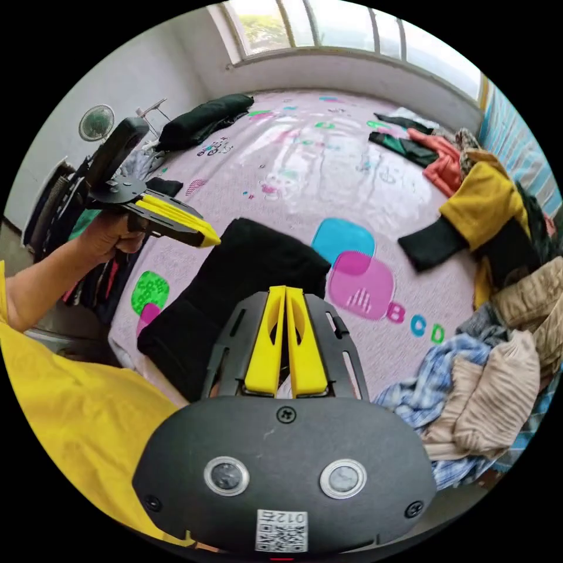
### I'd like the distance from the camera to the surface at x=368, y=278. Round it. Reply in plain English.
The surface at x=368, y=278 has a depth from the camera of 0.31 m.

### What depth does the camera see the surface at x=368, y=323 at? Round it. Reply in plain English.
The surface at x=368, y=323 sits 0.29 m from the camera.

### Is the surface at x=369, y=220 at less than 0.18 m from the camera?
No.

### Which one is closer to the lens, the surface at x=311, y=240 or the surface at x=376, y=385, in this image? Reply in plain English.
Of the surface at x=311, y=240 and the surface at x=376, y=385, the one in front from the camera's view is the surface at x=376, y=385.

